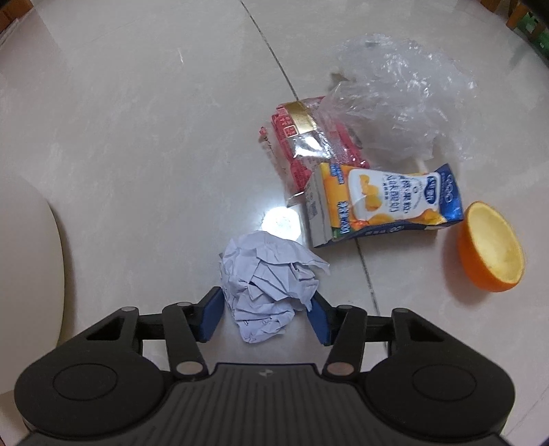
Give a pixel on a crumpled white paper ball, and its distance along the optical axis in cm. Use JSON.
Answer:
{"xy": [267, 285], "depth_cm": 12.2}

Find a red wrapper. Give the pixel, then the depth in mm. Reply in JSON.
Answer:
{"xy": [301, 144], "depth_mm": 158}

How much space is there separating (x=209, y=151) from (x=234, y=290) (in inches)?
4.30

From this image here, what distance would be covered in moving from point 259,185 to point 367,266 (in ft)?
0.307

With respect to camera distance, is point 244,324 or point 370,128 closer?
point 244,324

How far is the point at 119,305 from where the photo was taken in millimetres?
155

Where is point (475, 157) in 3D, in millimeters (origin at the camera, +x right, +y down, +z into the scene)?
(212, -75, 184)

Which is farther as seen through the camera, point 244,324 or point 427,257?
point 427,257

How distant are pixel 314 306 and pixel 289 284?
16mm

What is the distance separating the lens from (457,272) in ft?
0.527

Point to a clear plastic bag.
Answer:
[394, 99]

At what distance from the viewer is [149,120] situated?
0.621ft

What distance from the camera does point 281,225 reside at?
16.8 centimetres

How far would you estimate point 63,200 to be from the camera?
0.571 feet

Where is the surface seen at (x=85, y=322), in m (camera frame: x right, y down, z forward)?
(-0.141, 0.071, 0.151)

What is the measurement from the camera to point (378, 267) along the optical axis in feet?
0.531

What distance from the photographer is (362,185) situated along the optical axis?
125 mm

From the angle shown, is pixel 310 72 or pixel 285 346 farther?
pixel 310 72

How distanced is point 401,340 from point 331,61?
248mm

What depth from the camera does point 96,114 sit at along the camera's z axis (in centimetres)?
19.4
